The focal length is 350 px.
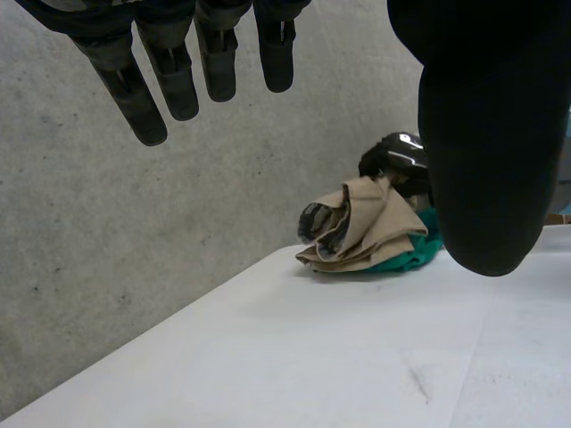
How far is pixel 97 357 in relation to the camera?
58.3cm

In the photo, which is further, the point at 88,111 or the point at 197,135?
the point at 197,135

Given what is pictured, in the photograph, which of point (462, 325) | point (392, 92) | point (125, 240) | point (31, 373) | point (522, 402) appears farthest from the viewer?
point (392, 92)

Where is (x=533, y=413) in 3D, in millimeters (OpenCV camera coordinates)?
(184, 146, 259)

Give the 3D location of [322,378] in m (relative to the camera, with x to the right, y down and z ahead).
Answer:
(0.038, 0.169, 0.364)

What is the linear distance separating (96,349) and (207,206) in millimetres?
349

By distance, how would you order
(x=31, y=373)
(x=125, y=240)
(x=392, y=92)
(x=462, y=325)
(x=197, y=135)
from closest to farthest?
(x=462, y=325)
(x=31, y=373)
(x=125, y=240)
(x=197, y=135)
(x=392, y=92)

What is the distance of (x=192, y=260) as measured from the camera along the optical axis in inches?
29.13

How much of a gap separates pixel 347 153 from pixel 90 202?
89.5 cm

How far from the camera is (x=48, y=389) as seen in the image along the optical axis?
0.528 meters

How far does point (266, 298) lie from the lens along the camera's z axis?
62.4 cm

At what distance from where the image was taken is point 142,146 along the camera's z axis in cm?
68.1

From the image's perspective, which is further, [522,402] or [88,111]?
[88,111]

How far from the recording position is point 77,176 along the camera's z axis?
587 millimetres

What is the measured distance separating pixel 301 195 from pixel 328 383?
0.727 m

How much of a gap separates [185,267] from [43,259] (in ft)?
0.832

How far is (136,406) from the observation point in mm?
413

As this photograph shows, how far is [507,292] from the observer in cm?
41.8

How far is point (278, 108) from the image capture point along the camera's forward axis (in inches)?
39.45

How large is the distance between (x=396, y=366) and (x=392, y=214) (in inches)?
10.11

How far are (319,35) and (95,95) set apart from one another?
33.24 inches

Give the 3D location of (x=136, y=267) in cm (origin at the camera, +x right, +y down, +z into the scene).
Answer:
(-27.8, 9.5, 64.9)
